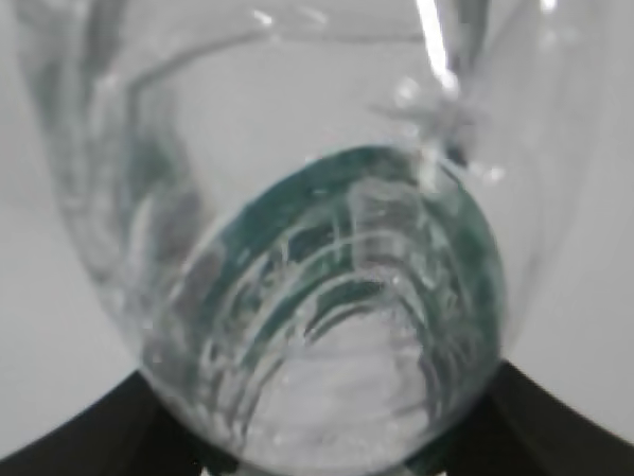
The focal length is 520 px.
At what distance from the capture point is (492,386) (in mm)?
89

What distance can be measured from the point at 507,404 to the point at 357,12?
0.259 meters

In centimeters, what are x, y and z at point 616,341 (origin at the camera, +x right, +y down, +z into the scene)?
(18.1, 6.3, 31.6)

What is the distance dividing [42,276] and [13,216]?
41 mm

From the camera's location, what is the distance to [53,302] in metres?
0.289

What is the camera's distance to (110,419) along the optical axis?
0.255 ft

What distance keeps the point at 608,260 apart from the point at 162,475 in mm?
304

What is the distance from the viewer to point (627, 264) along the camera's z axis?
31.0 centimetres

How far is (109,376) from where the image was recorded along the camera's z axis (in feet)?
1.160

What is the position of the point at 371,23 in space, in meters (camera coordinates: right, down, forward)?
(0.030, -0.118, 0.285)

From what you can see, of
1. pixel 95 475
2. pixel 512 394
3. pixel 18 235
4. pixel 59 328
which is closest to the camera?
pixel 95 475

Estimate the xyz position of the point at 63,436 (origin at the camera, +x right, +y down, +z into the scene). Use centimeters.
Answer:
(-3.5, 2.7, 7.3)

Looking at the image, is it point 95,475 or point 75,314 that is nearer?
point 95,475

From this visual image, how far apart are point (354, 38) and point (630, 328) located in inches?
9.27

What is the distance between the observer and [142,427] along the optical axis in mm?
75

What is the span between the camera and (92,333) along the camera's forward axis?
1.060 feet

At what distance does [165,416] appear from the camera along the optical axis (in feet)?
0.270

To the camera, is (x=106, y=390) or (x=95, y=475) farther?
(x=106, y=390)

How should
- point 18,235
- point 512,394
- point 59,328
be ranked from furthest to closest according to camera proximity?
1. point 59,328
2. point 18,235
3. point 512,394

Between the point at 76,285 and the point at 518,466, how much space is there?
0.277m

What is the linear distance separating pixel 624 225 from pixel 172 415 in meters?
0.305

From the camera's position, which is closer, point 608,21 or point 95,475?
point 95,475

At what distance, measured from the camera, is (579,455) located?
0.222 ft
